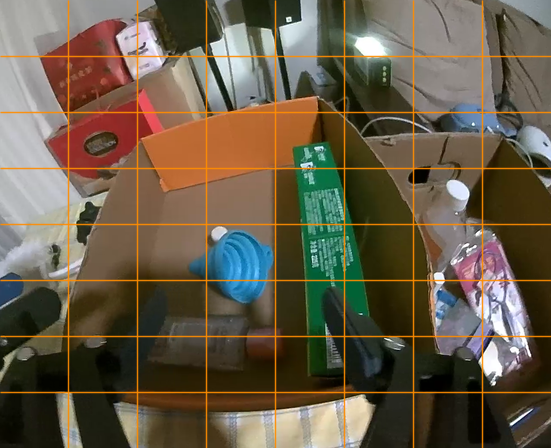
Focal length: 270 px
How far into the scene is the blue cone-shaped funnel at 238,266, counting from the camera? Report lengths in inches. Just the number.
8.5
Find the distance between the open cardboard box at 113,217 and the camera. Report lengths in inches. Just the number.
9.2
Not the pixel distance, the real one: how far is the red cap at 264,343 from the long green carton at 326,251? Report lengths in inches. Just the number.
3.3
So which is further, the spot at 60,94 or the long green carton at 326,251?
spot at 60,94
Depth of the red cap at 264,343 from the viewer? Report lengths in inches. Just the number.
7.3
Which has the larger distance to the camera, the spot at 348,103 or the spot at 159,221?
spot at 348,103
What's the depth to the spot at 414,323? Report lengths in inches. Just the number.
5.8
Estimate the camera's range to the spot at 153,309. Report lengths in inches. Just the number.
3.5
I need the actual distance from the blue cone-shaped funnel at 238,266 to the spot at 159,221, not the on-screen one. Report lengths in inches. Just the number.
6.5
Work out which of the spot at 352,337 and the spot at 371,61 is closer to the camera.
spot at 352,337
